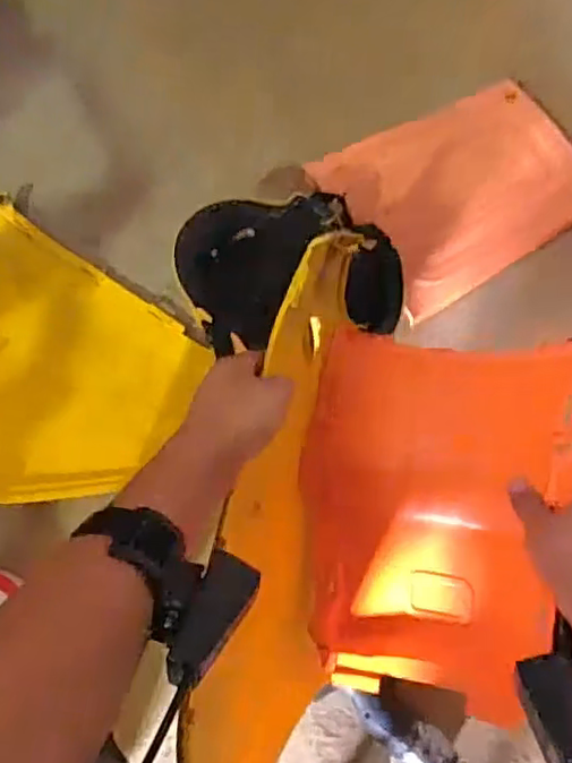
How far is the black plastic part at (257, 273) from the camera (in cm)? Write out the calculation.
Edges: (176, 273), (403, 273)
Real span ≈ 26.5 cm
Span in pixels = 403 − 176 = 227 px
Focal length ≈ 700 px
Distance = focal length × real span / span in pixels = 700 × 26.5 / 227 = 81.7 cm
